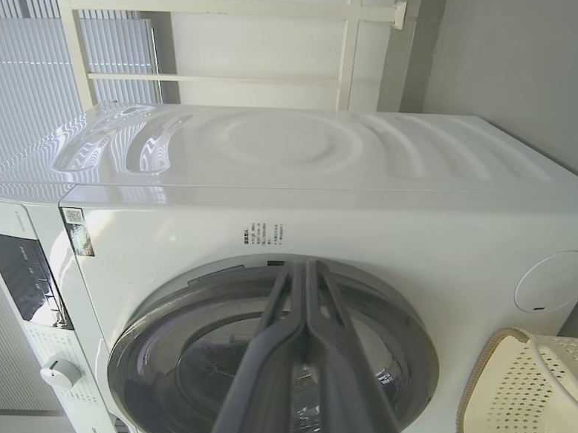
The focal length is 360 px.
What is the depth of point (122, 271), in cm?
41.3
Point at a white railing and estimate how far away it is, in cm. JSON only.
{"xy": [348, 10], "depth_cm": 101.4}
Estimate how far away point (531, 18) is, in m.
0.638
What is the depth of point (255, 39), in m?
1.082
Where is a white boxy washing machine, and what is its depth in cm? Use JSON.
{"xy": [140, 220], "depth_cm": 38.1}
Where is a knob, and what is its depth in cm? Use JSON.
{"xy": [61, 374], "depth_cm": 49.3}
